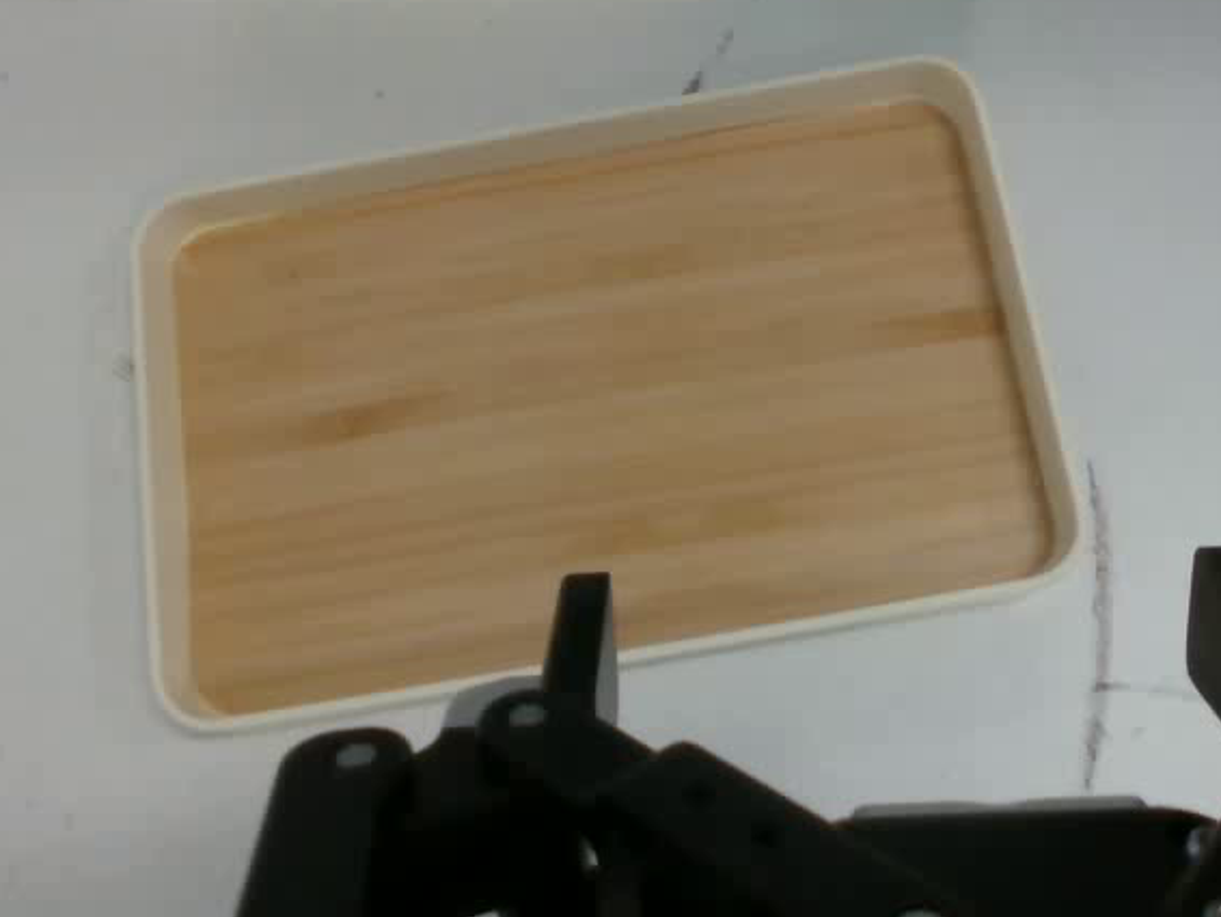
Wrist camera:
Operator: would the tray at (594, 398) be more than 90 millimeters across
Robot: Yes.
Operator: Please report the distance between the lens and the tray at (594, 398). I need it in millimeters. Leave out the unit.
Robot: 443
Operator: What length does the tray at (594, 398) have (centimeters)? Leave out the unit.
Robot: 29.8
